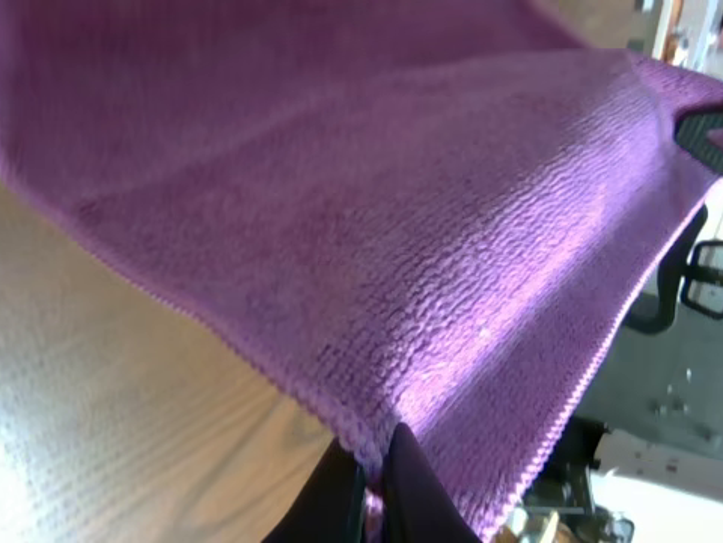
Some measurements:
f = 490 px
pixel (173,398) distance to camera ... 0.25 metres
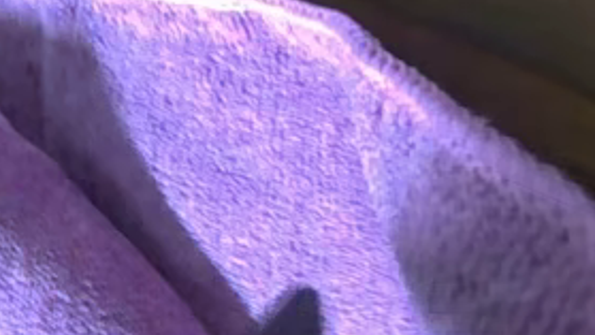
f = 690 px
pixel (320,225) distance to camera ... 0.13 metres
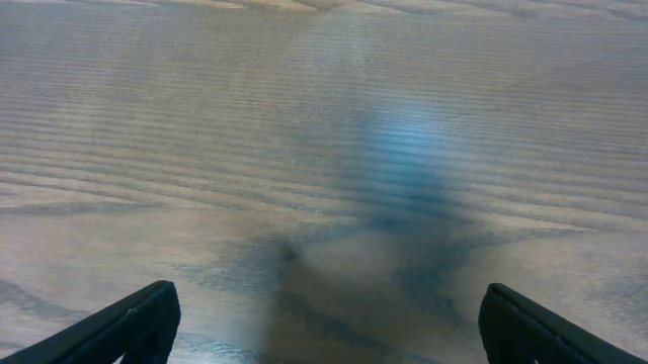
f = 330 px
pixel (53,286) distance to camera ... 0.18 metres
